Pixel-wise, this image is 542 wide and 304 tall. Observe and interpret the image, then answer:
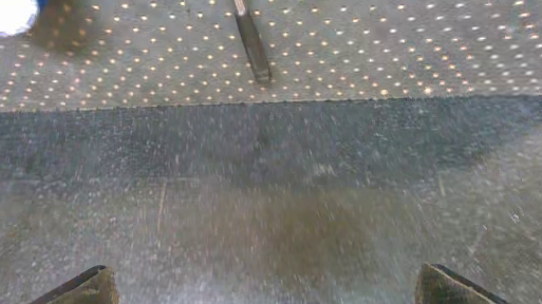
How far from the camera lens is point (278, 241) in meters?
0.35

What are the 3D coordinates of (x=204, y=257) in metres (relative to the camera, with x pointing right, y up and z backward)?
(-0.067, -0.106, -0.342)

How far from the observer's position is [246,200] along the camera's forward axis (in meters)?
0.37

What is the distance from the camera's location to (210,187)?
376mm

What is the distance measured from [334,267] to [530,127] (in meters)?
0.28

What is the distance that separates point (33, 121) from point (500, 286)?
54.7cm

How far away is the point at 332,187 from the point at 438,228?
114mm

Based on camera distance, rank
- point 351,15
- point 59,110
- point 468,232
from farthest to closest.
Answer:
point 59,110 → point 468,232 → point 351,15

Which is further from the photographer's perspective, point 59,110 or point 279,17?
point 59,110

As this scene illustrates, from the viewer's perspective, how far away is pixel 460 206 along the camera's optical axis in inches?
14.09

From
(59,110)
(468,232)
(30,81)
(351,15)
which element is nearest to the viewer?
(351,15)

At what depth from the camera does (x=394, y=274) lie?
32.9cm

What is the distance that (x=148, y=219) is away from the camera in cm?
36.2

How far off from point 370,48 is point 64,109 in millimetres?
369

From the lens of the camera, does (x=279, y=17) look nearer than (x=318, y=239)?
Yes

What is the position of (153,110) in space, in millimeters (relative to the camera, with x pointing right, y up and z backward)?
(-144, 51, -424)

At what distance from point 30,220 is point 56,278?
0.08 metres

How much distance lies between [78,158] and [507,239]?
0.47 m

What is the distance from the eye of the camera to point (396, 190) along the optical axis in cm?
36.8

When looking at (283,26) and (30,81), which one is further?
(30,81)

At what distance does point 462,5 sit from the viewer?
308 millimetres

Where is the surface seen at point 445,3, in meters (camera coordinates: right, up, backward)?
(0.151, 0.129, -0.306)

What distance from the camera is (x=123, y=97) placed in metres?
0.41
